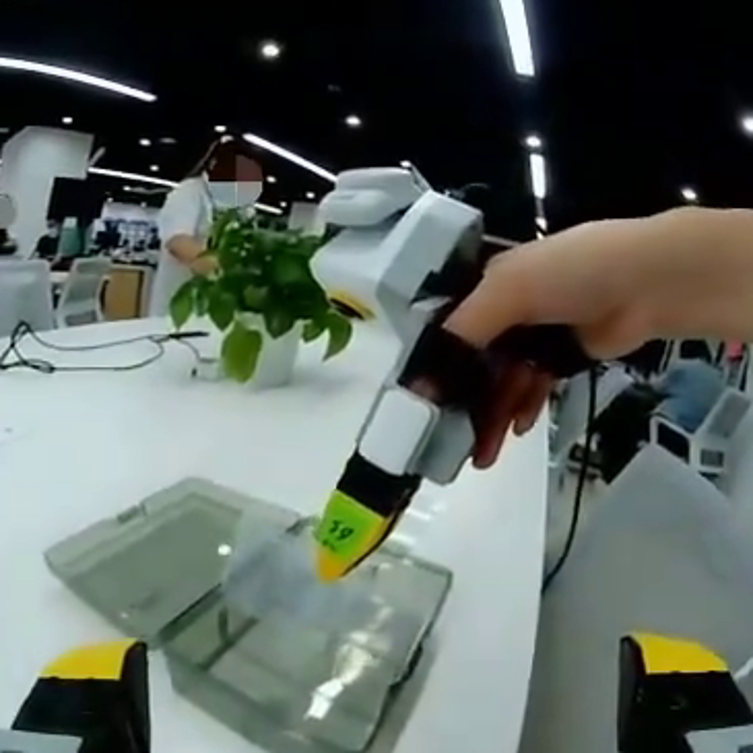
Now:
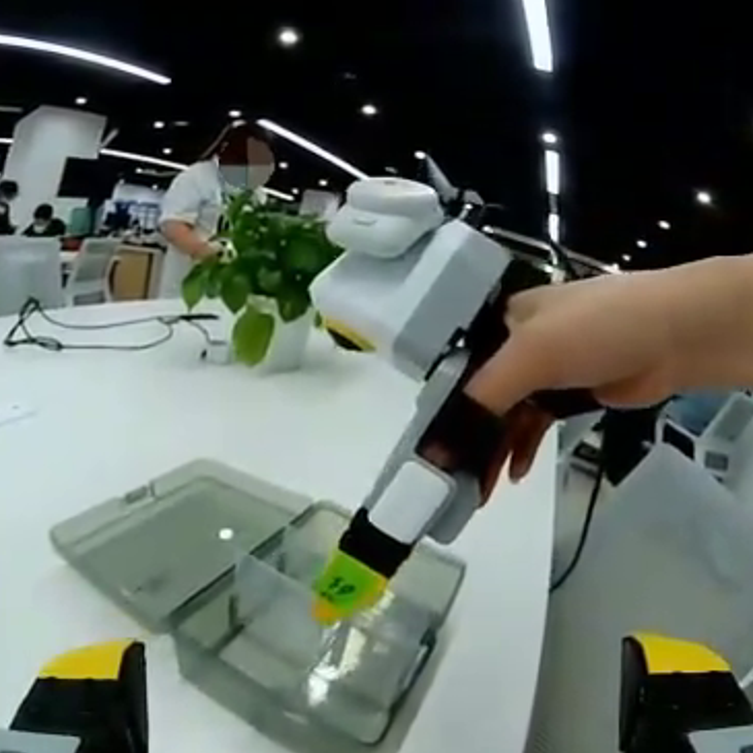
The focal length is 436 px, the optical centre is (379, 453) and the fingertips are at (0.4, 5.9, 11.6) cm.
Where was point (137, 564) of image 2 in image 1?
[130, 583]
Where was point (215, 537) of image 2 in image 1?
[211, 553]
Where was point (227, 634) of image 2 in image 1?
[218, 649]
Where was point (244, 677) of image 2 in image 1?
[234, 691]
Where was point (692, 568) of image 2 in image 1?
[686, 569]
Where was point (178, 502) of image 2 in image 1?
[169, 521]
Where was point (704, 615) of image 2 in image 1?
[700, 617]
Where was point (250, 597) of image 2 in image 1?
[239, 612]
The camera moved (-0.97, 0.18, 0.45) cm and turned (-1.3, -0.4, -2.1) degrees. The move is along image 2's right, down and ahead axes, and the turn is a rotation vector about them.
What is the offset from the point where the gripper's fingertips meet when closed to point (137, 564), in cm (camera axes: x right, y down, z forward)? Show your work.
Match in image 1: (130, 583)
Lens distortion: too large to triangulate
Depth ≈ 22.7 cm
Right of the camera ≈ -14.6 cm
Down from the camera ≈ 6.6 cm
From the fingertips = (right, down, depth) − fingertips = (-14.6, 6.6, 22.7) − (0.4, 5.9, 11.6) = (-15.0, 0.7, 11.1) cm
Between the fingers? no
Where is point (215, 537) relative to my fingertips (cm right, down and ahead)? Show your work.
Match in image 1: (211, 553)
Lens distortion: small
Corrected for the turn = (211, 553) rotated by (1.3, 0.4, 2.1) degrees = (212, 536)
Shift in x = 212 − 215 = -3 px, too small to triangulate
Depth ≈ 27.3 cm
Right of the camera ≈ -10.9 cm
Down from the camera ≈ 5.6 cm
From the fingertips = (right, down, depth) − fingertips = (-10.9, 5.6, 27.3) − (0.4, 5.9, 11.6) = (-11.3, -0.3, 15.7) cm
Between the fingers? no
